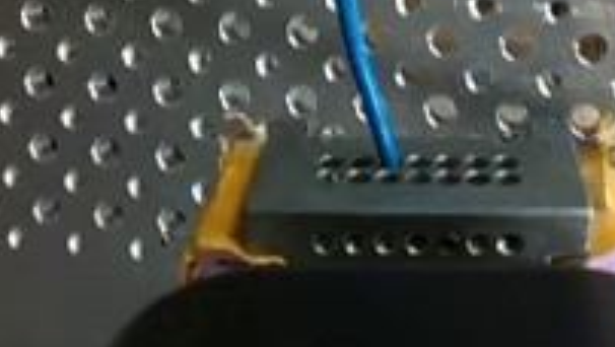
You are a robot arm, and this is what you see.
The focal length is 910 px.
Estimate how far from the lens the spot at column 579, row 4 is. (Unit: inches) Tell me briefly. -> Estimated at 9 inches.
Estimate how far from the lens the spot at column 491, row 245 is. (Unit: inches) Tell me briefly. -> Estimated at 4 inches.
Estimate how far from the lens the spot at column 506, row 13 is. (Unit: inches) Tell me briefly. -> Estimated at 9 inches.
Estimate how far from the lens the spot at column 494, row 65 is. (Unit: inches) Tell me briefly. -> Estimated at 10 inches.
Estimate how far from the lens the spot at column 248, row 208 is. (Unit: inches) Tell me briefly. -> Estimated at 5 inches.
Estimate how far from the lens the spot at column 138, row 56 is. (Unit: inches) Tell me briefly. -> Estimated at 11 inches.
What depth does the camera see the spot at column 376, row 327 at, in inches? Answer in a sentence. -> It's about 3 inches away.
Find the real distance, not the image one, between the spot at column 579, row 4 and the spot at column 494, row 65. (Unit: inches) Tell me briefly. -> About 1 inch.
